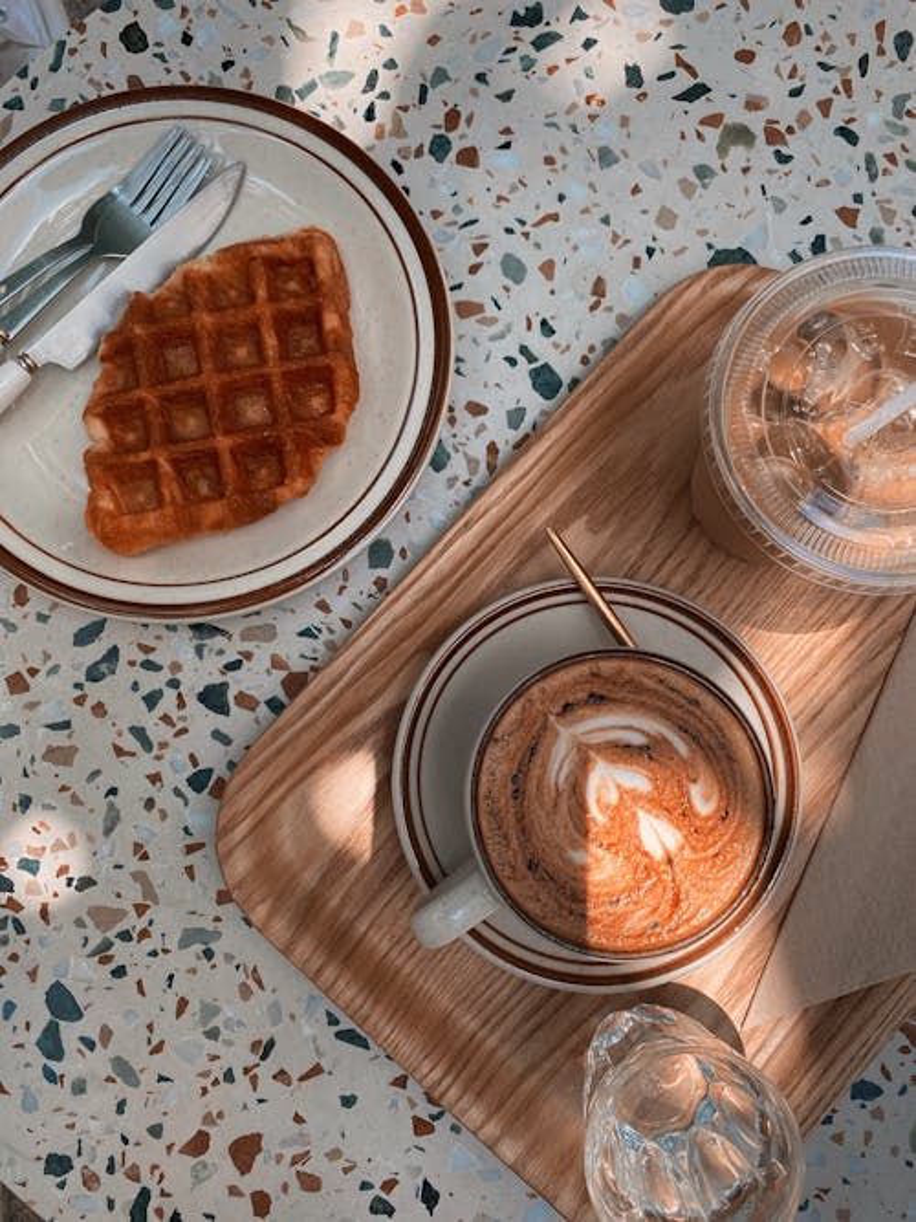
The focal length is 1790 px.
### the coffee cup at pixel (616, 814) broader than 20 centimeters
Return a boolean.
False

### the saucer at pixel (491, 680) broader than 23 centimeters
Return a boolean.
False

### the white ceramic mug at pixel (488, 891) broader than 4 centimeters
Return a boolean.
True

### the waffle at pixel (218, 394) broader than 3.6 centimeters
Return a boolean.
True

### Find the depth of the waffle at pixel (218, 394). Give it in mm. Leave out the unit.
673

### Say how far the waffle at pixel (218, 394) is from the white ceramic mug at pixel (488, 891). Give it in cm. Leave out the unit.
21.5

